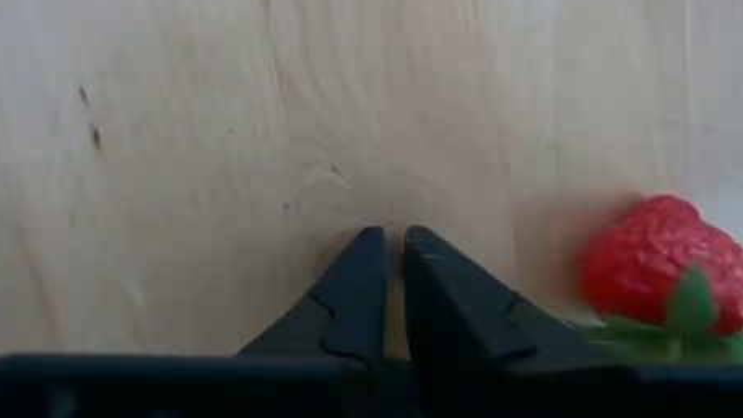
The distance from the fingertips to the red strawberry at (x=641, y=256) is 0.052 meters.
